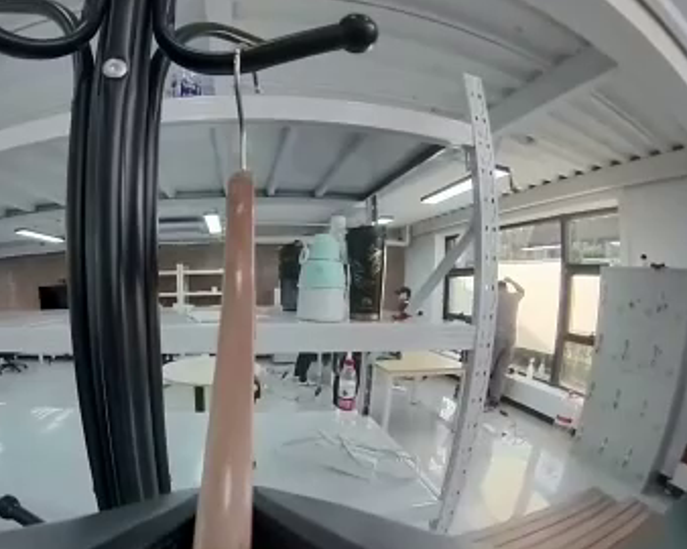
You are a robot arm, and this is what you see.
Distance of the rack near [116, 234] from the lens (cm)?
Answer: 12.2
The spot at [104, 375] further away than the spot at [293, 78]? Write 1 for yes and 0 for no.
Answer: 0
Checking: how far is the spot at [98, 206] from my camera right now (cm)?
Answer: 11.8
